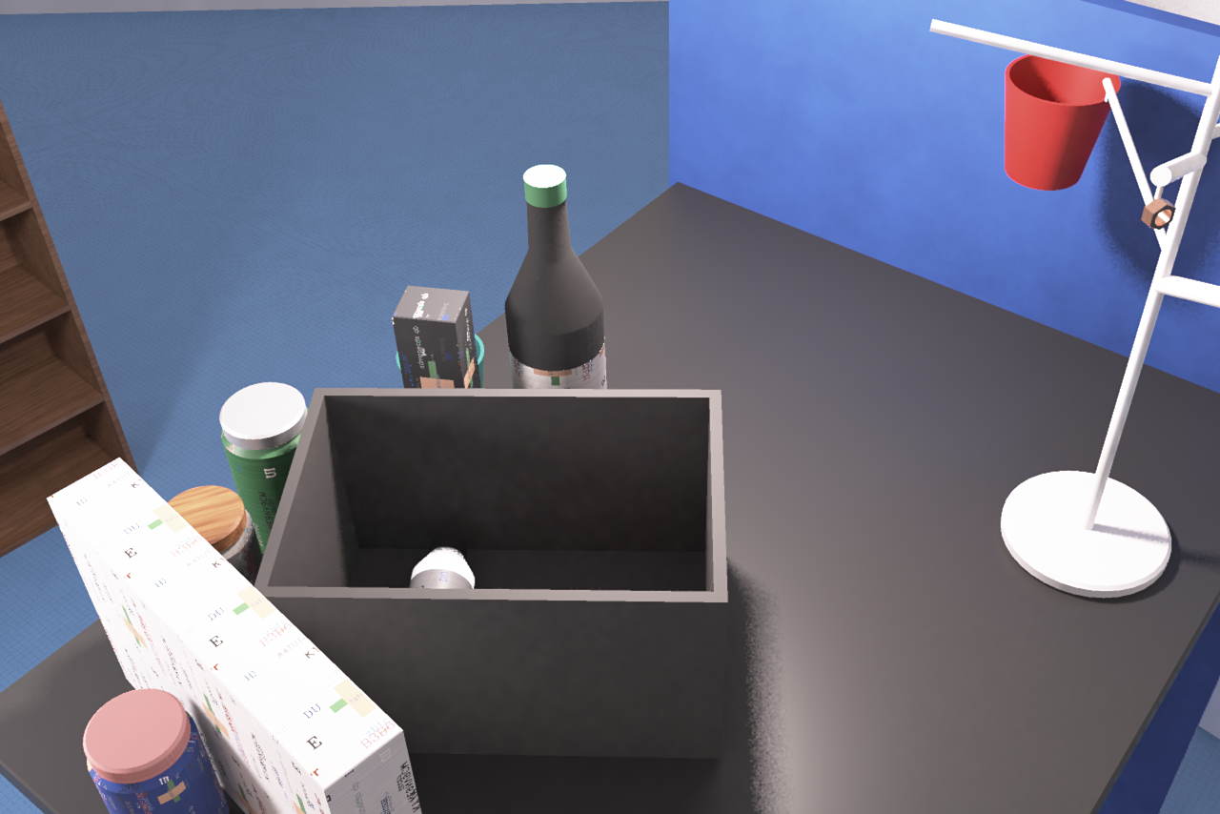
i need the depth for the cup seen at (1051, 129)
Roughly is fine. Don't use digits. one hundred three centimetres
Please determine how far apart the spot at (348, 585) and the cup seen at (1051, 129) are. Roughly is fine. Don't use digits. sixty-five centimetres
What distance separates the spot at (187, 184) from the camera? Roughly is fine. Don't use digits. three hundred six centimetres
From this vantage point, how far off is the box seen at (229, 660)? Roughly is fine. Don't use digits. seventy-eight centimetres
